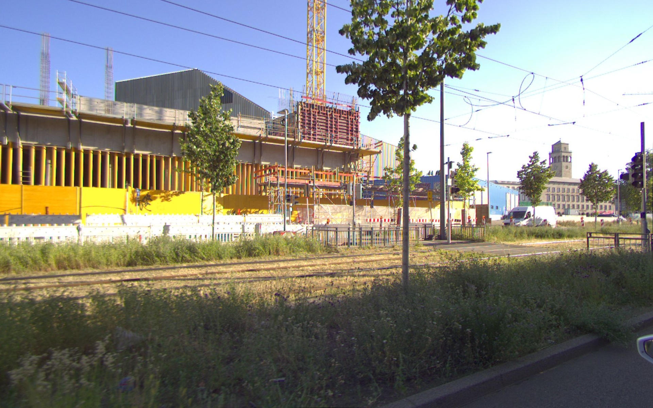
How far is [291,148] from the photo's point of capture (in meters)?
30.5

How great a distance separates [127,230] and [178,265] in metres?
4.30

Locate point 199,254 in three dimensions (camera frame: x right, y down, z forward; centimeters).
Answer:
(-440, 157, 1135)

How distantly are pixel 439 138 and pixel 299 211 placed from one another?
1274 cm

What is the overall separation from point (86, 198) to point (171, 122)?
8.83m

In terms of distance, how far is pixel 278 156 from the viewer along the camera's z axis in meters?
29.9

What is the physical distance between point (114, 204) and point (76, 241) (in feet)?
29.3

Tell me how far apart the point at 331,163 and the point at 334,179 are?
17.8 feet

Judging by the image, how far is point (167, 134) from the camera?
2539 cm

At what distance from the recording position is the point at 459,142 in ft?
114

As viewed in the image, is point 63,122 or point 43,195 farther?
point 63,122

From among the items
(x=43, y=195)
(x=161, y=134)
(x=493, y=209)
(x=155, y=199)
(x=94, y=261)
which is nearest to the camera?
(x=94, y=261)

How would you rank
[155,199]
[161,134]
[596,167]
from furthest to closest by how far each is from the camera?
[596,167]
[161,134]
[155,199]

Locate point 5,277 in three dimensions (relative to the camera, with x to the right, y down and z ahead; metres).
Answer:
(-7.60, 1.60, 7.87)

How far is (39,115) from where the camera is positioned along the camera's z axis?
70.8 ft

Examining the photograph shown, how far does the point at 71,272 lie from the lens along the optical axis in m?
8.57

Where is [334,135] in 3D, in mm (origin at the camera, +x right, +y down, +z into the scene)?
(509, -6729, 32898)

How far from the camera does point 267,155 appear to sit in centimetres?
2940

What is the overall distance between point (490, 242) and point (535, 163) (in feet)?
37.8

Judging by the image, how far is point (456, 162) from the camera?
113 feet

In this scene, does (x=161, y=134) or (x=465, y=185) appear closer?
(x=161, y=134)

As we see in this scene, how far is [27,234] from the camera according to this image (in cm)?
943

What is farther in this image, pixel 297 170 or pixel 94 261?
pixel 297 170
